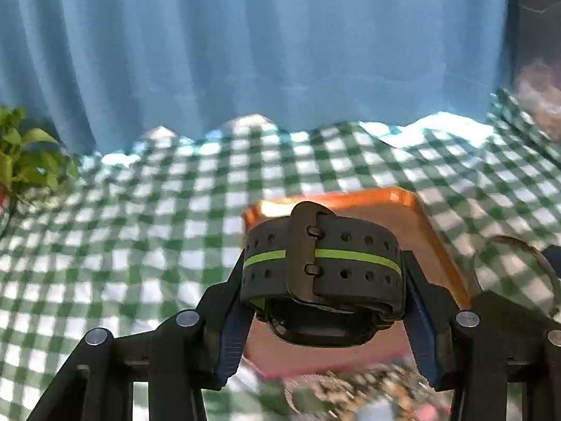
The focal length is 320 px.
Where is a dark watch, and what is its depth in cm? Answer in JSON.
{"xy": [320, 265], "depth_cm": 7.8}
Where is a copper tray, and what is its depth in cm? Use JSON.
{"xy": [393, 208], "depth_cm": 46.6}
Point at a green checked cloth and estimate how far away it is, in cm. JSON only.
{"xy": [128, 248], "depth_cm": 39.1}
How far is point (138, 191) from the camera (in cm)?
50.0
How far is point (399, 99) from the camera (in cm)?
59.5
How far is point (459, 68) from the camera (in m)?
0.58
